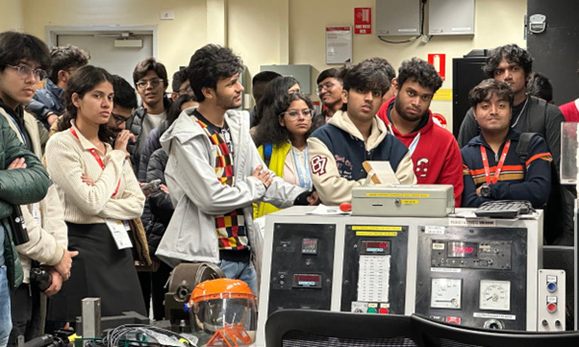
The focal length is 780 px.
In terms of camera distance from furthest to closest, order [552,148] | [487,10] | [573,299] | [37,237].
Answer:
1. [487,10]
2. [552,148]
3. [37,237]
4. [573,299]

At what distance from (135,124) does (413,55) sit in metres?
4.12

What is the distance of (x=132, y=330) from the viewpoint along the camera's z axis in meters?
1.89

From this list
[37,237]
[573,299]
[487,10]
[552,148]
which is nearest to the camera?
[573,299]

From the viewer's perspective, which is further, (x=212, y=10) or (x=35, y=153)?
(x=212, y=10)

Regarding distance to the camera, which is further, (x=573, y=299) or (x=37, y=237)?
(x=37, y=237)

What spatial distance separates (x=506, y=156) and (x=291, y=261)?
1635mm

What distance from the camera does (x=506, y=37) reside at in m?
7.76

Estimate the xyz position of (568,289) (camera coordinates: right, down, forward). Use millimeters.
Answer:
(764, 318, 2119)

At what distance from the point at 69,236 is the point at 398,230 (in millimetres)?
1578

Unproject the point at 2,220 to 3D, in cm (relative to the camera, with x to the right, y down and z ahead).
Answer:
(-97, 16, 262)

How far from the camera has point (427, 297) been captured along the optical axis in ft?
6.65

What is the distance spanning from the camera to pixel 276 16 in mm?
8156

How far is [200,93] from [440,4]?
201 inches

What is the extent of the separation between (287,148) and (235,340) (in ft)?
5.90

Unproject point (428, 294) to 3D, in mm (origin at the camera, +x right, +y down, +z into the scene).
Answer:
(363, 317, 2027)

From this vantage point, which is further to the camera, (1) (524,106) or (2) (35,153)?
(1) (524,106)

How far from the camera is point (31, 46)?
2928 millimetres

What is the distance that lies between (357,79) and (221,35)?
5065mm

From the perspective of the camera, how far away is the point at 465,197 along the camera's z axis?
135 inches

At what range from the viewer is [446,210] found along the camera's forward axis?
6.91ft

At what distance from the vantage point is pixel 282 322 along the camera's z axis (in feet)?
5.08

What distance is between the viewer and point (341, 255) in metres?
2.12
